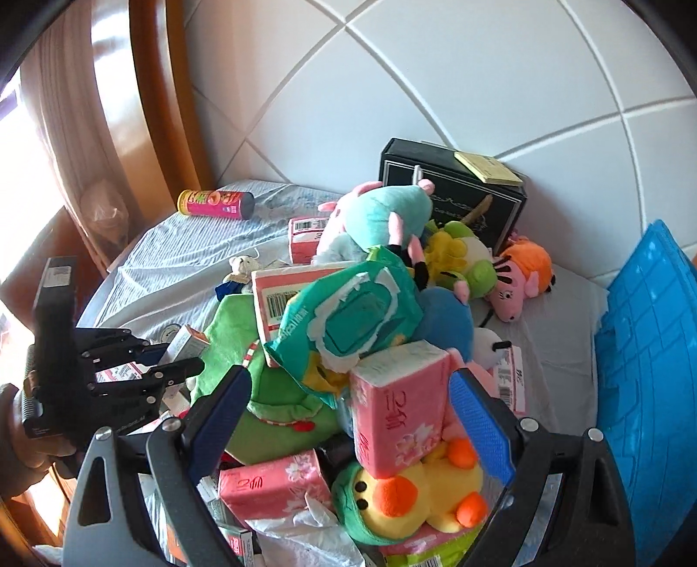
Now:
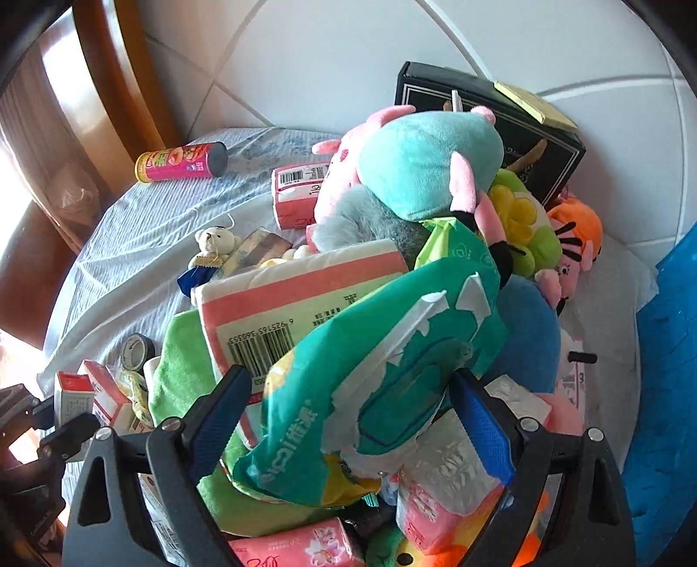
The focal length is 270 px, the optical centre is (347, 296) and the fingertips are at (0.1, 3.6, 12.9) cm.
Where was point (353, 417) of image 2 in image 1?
[323, 321]
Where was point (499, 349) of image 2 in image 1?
[419, 321]
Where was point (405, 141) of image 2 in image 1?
[367, 206]
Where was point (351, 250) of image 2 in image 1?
[331, 264]
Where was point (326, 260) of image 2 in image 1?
[318, 267]
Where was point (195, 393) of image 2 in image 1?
[234, 342]
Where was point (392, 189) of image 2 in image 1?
[359, 234]
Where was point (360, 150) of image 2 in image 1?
[346, 210]
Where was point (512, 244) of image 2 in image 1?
[447, 271]
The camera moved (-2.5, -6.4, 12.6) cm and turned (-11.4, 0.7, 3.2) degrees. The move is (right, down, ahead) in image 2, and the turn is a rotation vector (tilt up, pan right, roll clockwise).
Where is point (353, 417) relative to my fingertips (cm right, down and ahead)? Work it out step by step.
Match in image 1: (323, 321)
Lens distortion: too large to triangulate
Estimated depth: about 8.8 cm
Right of the camera: about 0.2 cm
Down from the camera: about 4.2 cm
Offset = (right, down, depth) - fingertips = (0.2, 4.2, 8.8) - (0.1, 3.6, 12.9) = (0.1, 0.6, -4.1) cm
Is that point where the fingertips would close? maybe
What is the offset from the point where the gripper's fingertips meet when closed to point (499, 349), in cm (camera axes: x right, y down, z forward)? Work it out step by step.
Match in image 1: (419, 321)
Lens distortion: too large to triangulate
Estimated depth: about 14.5 cm
Right of the camera: about 9.3 cm
Down from the camera: about 3.2 cm
Offset = (right, down, depth) - fingertips = (9.3, 3.2, 14.5) - (0.1, 3.6, 12.9) = (9.2, -0.4, 1.6) cm
Is that point where the fingertips would close? no
